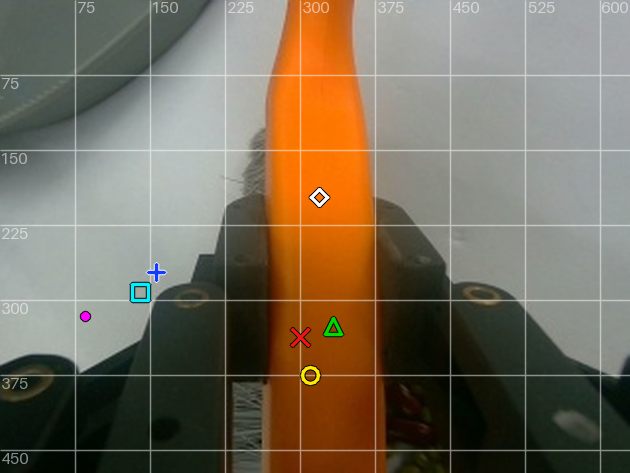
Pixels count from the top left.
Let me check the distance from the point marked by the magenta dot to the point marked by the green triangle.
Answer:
12.3 cm
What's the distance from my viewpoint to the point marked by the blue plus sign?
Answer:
15.7 cm
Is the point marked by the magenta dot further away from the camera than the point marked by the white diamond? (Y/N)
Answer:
Y
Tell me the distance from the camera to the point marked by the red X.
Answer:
7.7 cm
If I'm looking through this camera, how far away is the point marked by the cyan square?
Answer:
15.6 cm
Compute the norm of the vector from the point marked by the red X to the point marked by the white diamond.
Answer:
2.6 cm
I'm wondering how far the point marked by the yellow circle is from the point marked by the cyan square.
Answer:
10.3 cm
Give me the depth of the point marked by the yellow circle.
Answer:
7.6 cm
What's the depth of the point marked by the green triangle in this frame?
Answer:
7.8 cm
